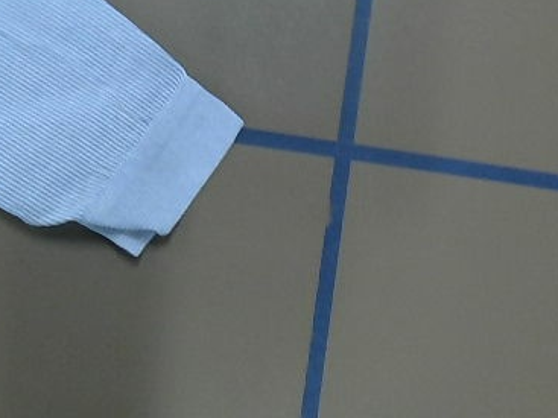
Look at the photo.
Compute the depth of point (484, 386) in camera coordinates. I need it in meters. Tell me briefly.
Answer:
0.412 meters from the camera.
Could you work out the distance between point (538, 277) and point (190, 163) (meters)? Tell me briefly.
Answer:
Roughly 0.219 meters.
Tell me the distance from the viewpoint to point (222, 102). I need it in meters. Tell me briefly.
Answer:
Depth: 0.419 meters.
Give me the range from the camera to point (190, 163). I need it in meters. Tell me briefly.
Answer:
Somewhere near 0.414 meters.
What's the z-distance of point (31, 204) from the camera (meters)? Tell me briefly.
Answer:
Maybe 0.400 meters.
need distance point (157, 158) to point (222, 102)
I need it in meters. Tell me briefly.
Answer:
About 0.051 meters, straight-line.
